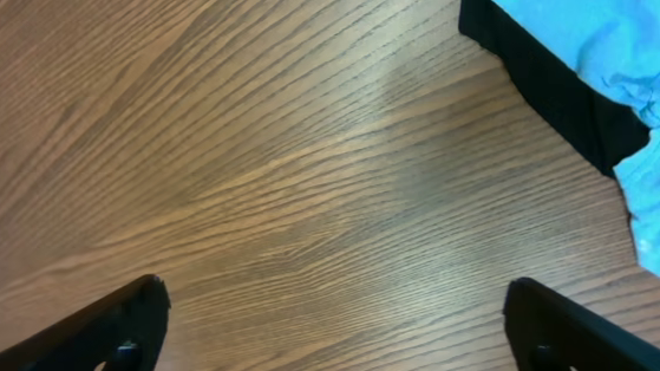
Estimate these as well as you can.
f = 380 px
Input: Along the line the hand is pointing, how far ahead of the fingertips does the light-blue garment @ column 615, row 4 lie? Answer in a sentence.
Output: The approach depth from the fingertips to the light-blue garment @ column 615, row 4 is about 141 mm.
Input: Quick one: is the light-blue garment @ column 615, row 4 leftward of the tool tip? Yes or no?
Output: no
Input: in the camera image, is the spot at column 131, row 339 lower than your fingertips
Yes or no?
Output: Yes.
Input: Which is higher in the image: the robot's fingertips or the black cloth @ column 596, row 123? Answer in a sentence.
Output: The black cloth @ column 596, row 123 is higher in the image.
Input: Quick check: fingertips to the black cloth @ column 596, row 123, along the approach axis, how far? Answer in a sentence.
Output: For the fingertips to be even with the black cloth, the arm must advance 138 mm.
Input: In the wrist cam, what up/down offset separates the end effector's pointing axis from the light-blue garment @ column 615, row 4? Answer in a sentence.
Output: According to the wrist camera, the light-blue garment @ column 615, row 4 sits relative to the claw's center line at 61 mm up.
